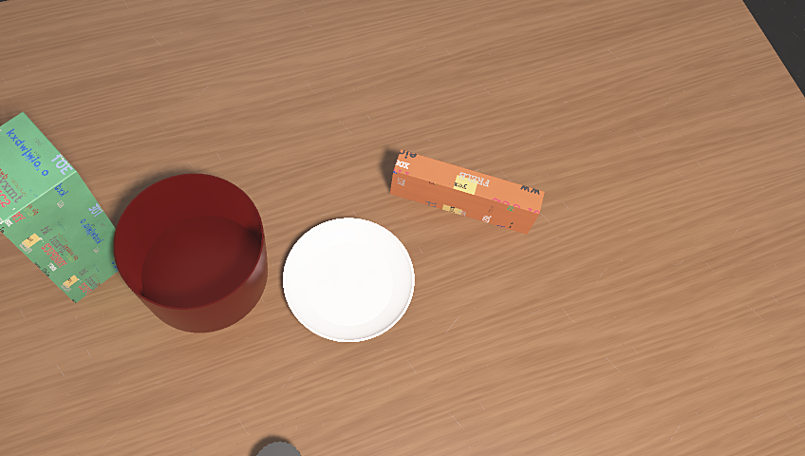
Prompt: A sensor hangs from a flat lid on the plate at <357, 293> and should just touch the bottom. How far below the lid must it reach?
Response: 18 mm

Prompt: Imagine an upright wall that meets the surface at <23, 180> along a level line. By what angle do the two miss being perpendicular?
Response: 0 degrees

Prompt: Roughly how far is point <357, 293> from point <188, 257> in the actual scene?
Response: 194 mm

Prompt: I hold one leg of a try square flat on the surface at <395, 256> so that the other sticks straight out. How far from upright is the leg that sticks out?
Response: 37 degrees

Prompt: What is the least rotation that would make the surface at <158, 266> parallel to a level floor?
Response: 0 degrees

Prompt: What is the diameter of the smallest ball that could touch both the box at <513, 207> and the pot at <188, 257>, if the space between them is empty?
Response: 160 mm

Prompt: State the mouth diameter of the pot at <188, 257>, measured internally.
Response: 144 mm

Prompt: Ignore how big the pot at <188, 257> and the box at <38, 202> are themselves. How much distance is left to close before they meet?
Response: 5 mm

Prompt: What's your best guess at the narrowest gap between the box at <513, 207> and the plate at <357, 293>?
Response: 51 mm

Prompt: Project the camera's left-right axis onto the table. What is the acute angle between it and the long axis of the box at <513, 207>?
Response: 16 degrees

